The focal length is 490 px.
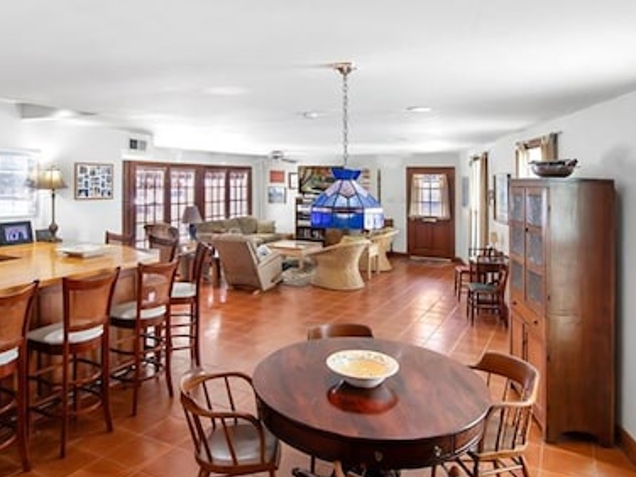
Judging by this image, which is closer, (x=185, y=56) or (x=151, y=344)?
(x=185, y=56)

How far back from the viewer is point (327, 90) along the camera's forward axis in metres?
3.57

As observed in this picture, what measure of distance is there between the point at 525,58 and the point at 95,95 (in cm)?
314

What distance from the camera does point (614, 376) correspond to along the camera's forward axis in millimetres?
3356

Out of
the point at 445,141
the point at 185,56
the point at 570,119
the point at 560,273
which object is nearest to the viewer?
the point at 185,56

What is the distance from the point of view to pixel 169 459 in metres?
2.94

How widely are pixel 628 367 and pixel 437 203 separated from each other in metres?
7.71

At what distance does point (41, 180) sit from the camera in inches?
192

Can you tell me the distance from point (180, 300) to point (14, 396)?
1409mm

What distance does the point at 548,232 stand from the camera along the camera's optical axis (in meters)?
3.24

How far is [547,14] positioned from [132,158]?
7036 mm

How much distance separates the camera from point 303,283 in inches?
316

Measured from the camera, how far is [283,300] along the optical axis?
6909mm

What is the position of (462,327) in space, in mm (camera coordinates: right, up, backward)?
(1644, -1009, -5716)

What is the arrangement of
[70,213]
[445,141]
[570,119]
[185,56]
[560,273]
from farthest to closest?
1. [445,141]
2. [70,213]
3. [570,119]
4. [560,273]
5. [185,56]

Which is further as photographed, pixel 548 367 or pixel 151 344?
pixel 151 344

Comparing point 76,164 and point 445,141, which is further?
point 445,141

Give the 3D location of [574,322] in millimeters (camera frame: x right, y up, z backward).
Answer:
(1666, -541, -3297)

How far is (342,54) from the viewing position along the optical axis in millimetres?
2597

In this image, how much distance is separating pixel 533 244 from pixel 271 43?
7.71 ft

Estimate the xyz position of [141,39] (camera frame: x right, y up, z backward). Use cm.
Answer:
(-87, 98, -232)

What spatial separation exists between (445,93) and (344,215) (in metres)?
1.32

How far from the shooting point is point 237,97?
3.83 m
